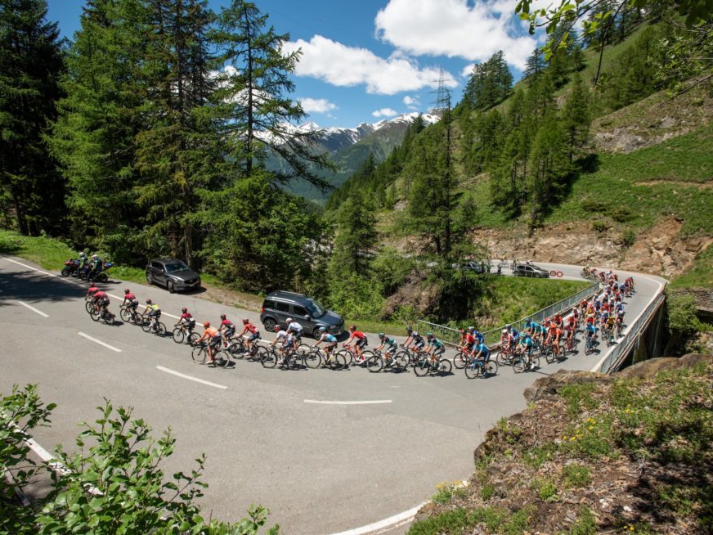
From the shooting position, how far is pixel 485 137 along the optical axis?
79.5m

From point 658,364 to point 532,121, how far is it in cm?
6149

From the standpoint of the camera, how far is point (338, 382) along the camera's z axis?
14.0 metres

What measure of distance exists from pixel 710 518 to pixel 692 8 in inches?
246

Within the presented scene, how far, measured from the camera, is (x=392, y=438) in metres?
10.7

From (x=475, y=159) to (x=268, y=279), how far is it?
2735 inches

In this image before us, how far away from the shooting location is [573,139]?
56.3 metres

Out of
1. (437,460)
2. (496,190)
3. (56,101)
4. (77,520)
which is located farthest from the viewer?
(496,190)

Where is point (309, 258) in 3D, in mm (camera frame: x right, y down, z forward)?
(-3409, -616, 25406)

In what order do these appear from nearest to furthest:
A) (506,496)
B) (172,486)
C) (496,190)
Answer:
(172,486) < (506,496) < (496,190)

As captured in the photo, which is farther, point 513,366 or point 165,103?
point 165,103

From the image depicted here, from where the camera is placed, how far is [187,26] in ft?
74.6

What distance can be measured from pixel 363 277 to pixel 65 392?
29.5 meters

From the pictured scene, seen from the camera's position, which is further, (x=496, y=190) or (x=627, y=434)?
(x=496, y=190)

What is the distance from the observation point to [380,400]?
42.6 ft

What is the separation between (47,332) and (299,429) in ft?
41.0

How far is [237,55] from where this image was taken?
20435mm

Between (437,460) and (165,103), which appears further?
(165,103)

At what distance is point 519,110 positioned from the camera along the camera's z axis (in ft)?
263

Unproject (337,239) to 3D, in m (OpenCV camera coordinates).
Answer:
(-2.30, -3.31, 41.60)

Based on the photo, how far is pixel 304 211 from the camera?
23.7 meters

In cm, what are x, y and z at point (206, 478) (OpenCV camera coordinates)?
(-355, 499, 827)

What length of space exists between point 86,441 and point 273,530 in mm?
9568
